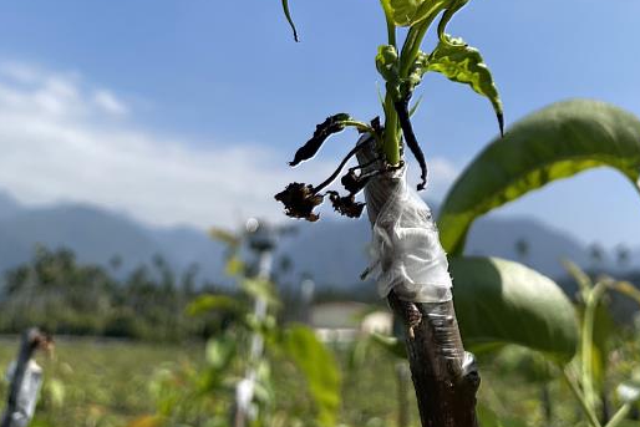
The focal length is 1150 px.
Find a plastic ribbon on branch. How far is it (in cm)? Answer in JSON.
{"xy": [402, 237], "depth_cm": 34.2}
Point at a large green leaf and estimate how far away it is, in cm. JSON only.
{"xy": [543, 159], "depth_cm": 46.5}
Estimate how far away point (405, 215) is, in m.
0.348
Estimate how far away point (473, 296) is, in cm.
44.3
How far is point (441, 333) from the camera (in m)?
0.339
